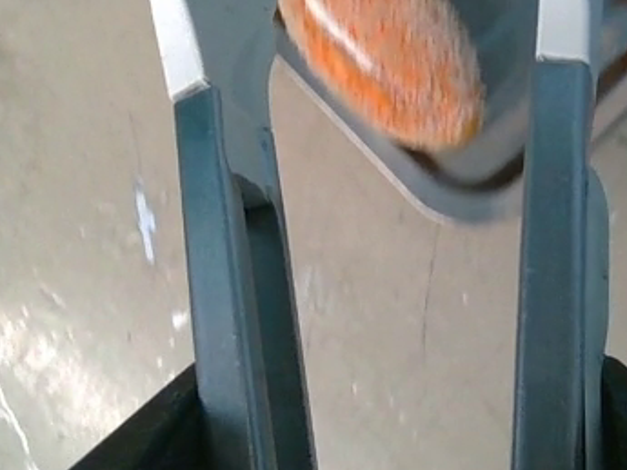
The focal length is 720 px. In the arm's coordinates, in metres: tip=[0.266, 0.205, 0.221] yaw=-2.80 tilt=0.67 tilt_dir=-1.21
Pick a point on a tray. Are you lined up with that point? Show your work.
Tray: at (471, 184)
Where the gripper would land if lowered vertically: (415, 319)
Offset right in the picture ~ 0.025 m
Offset up in the picture ~ 0.058 m
Picture right, in the arm's axes = (cos(yaw), sin(yaw)) = (cos(-2.80), sin(-2.80)) = (-0.942, -0.335)
Picture up, in the arm's axes = (-sin(yaw), cos(yaw)) = (0.335, -0.942)
Move = offset right * picture right + offset up * picture up = 0.025 * (-0.942, -0.335) + 0.058 * (0.335, -0.942) = (-0.004, -0.063) m
Goal = tip + move = (0.266, 0.205) + (-0.004, -0.063) = (0.262, 0.142) m
Distance to move = sqrt((-0.004)**2 + (-0.063)**2) = 0.063 m
Lined up (within 0.02 m)? 0.063 >= 0.02, so no
